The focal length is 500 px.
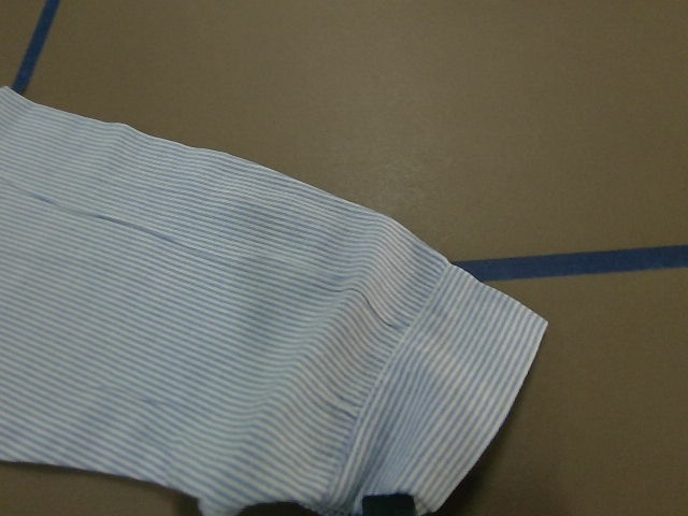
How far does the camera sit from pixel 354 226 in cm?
21.2

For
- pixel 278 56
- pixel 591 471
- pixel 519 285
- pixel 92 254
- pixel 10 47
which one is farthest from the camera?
pixel 10 47

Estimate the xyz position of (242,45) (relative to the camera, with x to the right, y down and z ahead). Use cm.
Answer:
(-5.7, -11.7, 27.6)

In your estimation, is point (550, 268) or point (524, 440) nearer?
point (524, 440)

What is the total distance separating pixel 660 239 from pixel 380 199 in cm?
11.6

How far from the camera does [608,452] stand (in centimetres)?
16.7

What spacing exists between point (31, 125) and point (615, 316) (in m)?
0.29

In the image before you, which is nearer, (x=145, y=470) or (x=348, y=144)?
(x=145, y=470)

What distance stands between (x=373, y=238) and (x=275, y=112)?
0.09 meters

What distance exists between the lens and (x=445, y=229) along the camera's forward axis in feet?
0.70

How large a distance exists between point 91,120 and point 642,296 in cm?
26.9

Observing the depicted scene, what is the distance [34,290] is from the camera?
21.3 centimetres

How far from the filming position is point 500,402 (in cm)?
17.0

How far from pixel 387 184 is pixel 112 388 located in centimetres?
14.1

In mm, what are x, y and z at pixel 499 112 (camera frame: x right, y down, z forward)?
(74, -70, 240)

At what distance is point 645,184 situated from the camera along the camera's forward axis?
0.21 m

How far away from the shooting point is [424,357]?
0.18 metres

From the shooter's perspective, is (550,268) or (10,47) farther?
(10,47)

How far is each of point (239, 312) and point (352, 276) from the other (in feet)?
0.16

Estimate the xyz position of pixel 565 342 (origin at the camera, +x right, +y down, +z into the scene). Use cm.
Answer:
(8.2, 3.2, 18.5)

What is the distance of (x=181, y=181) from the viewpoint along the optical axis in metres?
0.23

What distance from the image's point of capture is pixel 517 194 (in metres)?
0.22

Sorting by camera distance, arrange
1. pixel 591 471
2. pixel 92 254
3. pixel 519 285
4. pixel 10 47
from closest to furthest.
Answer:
1. pixel 591 471
2. pixel 519 285
3. pixel 92 254
4. pixel 10 47
